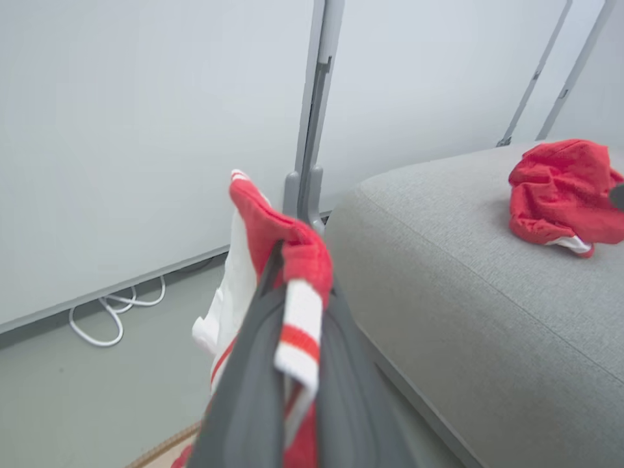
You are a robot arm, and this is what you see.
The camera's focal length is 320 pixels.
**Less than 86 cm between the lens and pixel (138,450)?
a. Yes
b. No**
a

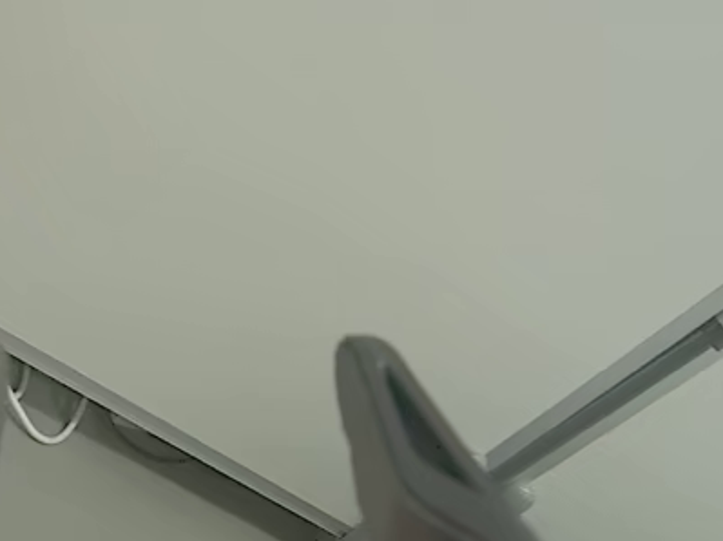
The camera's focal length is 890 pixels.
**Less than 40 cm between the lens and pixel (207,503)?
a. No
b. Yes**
a

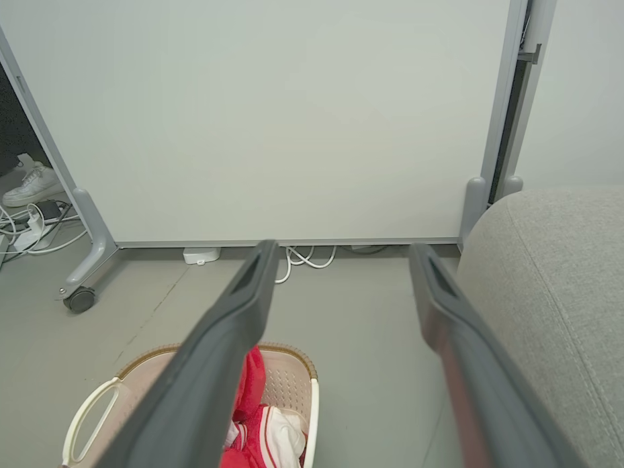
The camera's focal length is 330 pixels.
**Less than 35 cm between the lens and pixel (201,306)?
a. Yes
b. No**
b

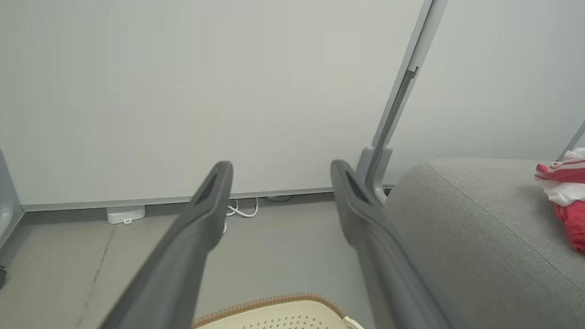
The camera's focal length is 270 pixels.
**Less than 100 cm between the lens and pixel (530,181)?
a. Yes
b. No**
a

